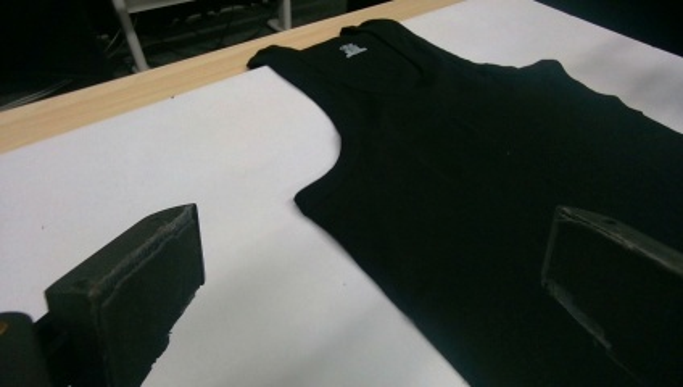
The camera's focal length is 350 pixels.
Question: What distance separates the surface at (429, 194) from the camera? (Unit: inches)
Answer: 10.9in

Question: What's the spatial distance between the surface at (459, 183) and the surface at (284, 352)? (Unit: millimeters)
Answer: 186mm

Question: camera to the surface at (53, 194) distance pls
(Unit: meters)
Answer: 0.252m

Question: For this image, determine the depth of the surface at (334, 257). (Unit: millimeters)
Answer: 237mm

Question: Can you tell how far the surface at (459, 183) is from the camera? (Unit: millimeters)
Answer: 287mm

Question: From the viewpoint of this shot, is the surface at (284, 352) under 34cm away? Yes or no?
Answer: Yes

